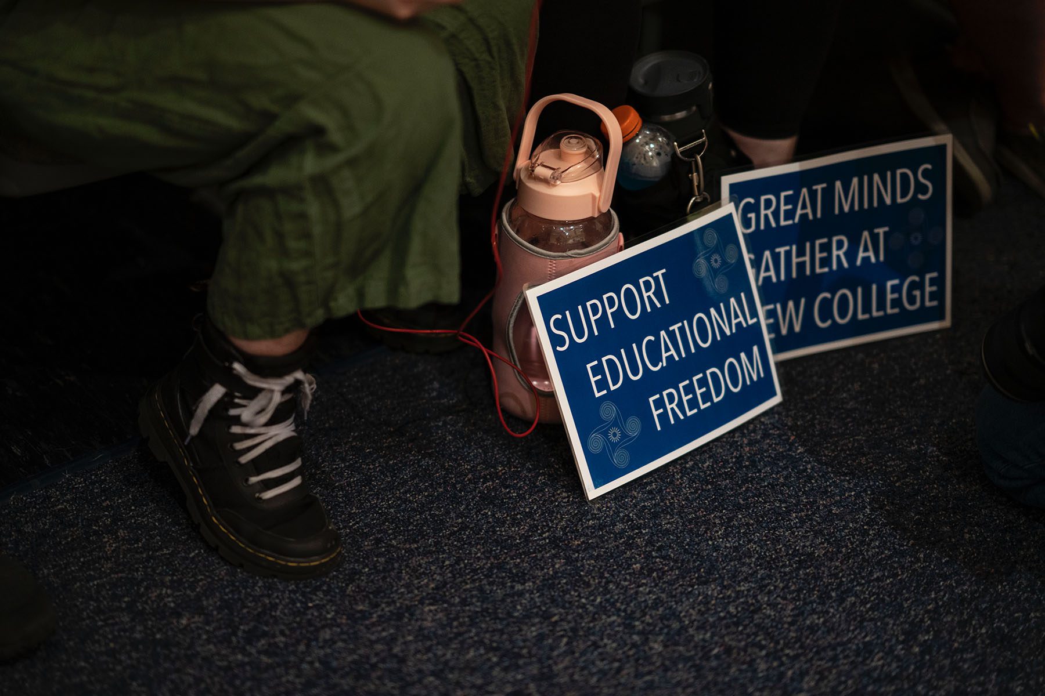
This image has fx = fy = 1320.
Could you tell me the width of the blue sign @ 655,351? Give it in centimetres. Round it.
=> Somewhere near 28 centimetres.
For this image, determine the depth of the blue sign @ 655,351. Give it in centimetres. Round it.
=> Its depth is about 125 centimetres.
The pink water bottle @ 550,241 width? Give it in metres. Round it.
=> 0.11 metres or so.
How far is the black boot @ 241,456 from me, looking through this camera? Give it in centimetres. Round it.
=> I'd estimate 116 centimetres.
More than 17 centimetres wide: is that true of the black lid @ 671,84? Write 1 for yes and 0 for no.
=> 0
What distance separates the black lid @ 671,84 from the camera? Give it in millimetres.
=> Roughly 1293 millimetres from the viewpoint.
